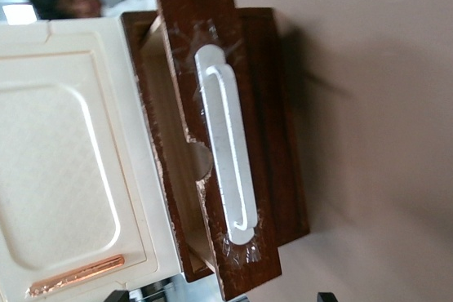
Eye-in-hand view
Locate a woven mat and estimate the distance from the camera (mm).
no woven mat in view
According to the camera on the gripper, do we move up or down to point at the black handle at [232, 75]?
no black handle in view
